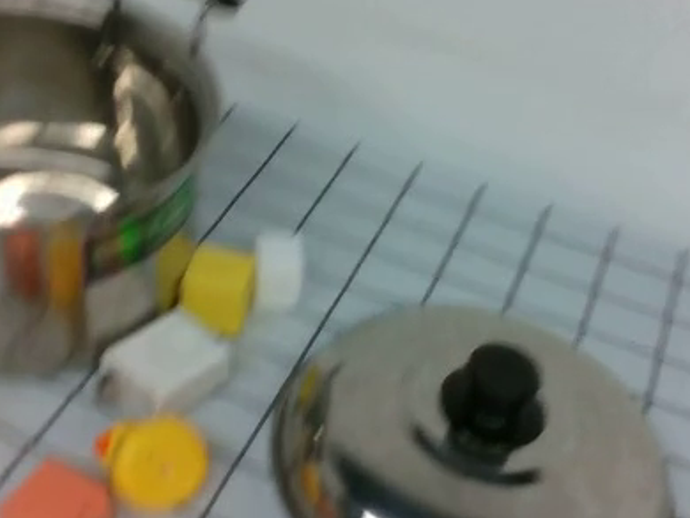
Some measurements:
If a gripper is opened to exactly fit the yellow toy duck at (156, 458) and then used on the lid at (471, 467), would the opening be too narrow or too wide?
=> too narrow
At the same range, which of the yellow toy duck at (156, 458) or the lid at (471, 467) would return fewer points to a depth camera?
=> the yellow toy duck
If you edit the photo so the yellow toy duck at (156, 458) and the black knob at (490, 400) trade places, would the yellow toy duck at (156, 458) then be on the right or left of the black knob at (490, 400)?
=> right
From the camera's view, which side of the lid at (471, 467) faces away from the yellow toy duck at (156, 458), left or right, so a sideways reach there won't hit the yellow toy duck at (156, 458)?
=> right
